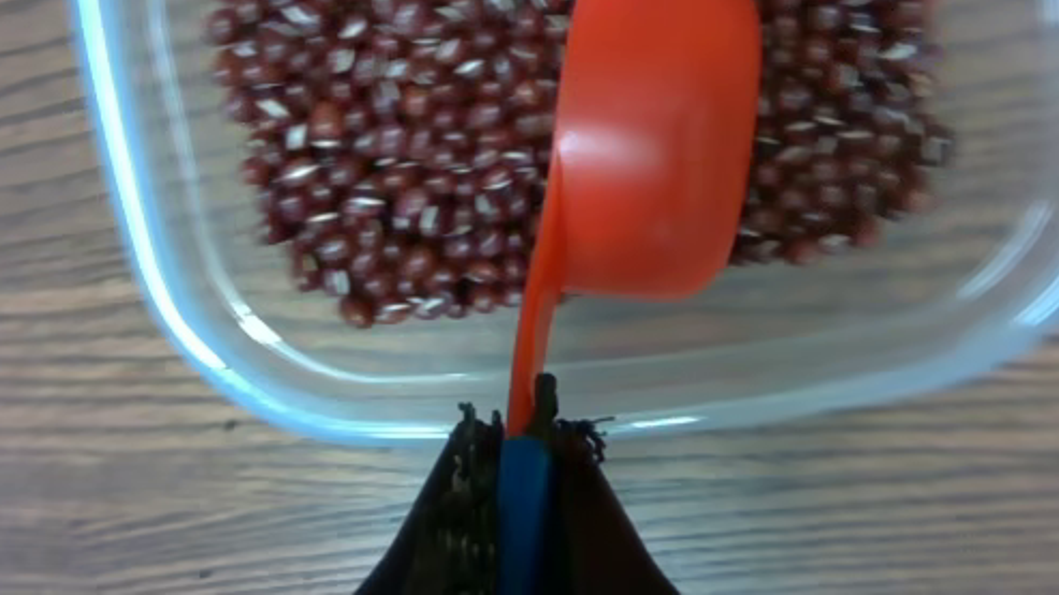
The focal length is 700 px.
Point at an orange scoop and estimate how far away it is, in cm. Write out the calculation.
Location: (664, 39)
Opposite edges: (548, 188), (737, 220)
Span in pixels = √((737 − 548)² + (220 − 188)²) = 192 px
Actual span ≈ 3.1 cm
Distance = focal length × actual span / span in pixels = 700 × 3.1 / 192 = 11.3 cm
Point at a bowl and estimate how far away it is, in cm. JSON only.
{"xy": [860, 329], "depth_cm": 18.0}
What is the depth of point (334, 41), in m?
0.136
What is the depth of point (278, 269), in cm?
19.2
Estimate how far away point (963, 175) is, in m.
0.171
